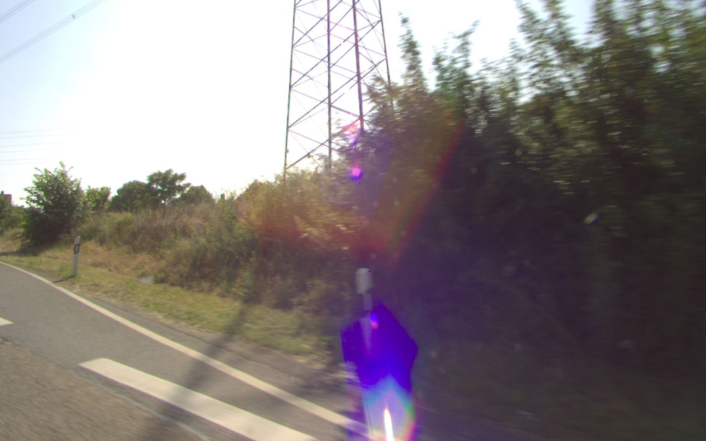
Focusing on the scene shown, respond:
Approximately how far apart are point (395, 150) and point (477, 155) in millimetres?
1717

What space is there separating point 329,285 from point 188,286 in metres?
4.87

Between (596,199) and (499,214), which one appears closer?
(596,199)

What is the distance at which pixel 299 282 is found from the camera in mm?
8459

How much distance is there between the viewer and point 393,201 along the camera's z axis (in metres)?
5.76

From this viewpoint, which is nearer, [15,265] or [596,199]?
[596,199]

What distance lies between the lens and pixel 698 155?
3.57m

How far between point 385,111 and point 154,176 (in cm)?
8159

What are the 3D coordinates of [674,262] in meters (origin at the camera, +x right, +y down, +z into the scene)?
(2.92, 0.37, 3.80)

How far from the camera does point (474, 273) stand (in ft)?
17.0

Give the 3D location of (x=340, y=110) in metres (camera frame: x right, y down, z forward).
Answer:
(-0.16, -1.42, 5.65)

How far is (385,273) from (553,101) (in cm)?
320

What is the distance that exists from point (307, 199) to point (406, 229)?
539 centimetres

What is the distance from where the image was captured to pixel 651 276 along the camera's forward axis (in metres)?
3.99

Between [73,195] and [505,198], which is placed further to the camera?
[73,195]

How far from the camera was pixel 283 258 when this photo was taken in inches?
372

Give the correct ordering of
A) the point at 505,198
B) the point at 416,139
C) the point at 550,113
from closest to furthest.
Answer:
the point at 550,113, the point at 505,198, the point at 416,139

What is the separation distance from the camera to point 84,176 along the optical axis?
83.8 feet

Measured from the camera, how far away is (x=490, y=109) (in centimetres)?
609

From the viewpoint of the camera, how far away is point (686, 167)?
3.78m

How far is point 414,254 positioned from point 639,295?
239 cm

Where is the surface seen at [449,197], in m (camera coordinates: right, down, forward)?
(1.31, -0.30, 5.69)

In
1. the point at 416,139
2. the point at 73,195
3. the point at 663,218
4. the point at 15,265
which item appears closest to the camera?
the point at 663,218
